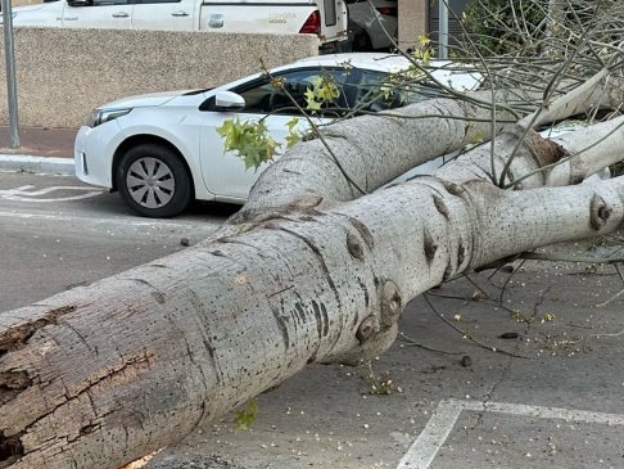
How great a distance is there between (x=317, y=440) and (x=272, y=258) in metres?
1.41

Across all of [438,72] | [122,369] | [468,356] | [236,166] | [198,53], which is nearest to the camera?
[122,369]

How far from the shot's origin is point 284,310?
13.6ft

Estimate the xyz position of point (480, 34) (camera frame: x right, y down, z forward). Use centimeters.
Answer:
(149, -176, 998)

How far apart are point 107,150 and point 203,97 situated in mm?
1046

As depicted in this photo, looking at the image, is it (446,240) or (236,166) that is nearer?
(446,240)

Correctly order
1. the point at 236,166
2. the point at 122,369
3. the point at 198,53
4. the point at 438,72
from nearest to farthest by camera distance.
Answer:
the point at 122,369 < the point at 438,72 < the point at 236,166 < the point at 198,53

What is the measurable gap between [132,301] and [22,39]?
41.9 feet

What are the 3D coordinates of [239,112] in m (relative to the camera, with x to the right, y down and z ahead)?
(-0.63, -1.08, 10.28)

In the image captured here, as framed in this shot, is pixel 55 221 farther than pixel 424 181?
Yes

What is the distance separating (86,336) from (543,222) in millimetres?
2677

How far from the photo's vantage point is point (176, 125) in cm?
1054

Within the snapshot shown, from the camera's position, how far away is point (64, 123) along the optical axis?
16.0m

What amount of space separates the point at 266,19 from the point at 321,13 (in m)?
0.78

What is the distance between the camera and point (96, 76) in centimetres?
1559

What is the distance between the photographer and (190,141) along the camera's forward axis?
10.5 metres

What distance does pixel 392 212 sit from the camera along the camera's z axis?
4853 mm

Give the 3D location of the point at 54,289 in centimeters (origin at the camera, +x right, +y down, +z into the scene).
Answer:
(-177, 39, 817)

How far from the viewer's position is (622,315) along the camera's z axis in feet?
24.3

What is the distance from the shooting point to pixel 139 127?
1068cm

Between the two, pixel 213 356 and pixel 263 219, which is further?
pixel 263 219

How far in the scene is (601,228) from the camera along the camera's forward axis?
18.7 ft

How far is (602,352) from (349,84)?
403cm
